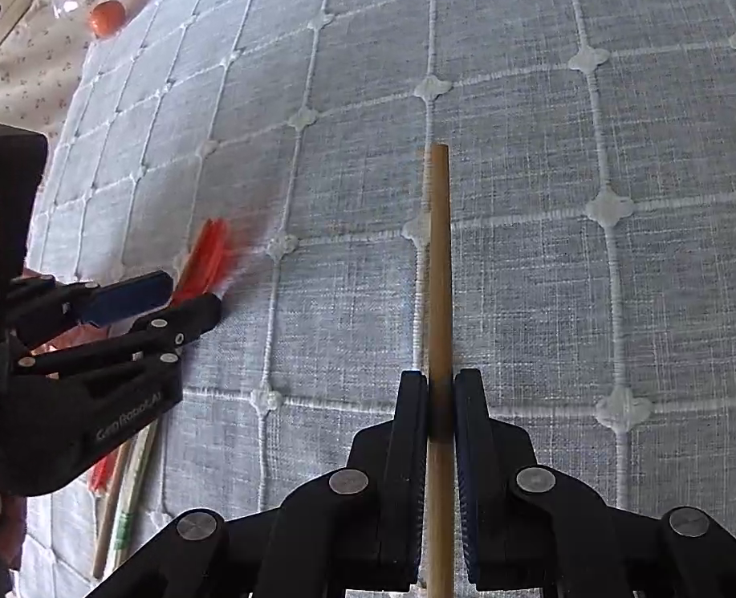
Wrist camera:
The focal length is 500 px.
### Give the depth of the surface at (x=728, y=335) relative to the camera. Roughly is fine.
0.13 meters.

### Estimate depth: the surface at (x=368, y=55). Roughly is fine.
0.23 meters.

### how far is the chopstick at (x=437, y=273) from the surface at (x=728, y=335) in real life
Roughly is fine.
0.10 meters.

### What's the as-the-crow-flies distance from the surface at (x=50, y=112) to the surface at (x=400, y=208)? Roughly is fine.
0.68 meters.

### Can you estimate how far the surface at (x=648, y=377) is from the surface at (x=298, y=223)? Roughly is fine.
0.16 meters.

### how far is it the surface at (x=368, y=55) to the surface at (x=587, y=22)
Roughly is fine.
0.11 meters.

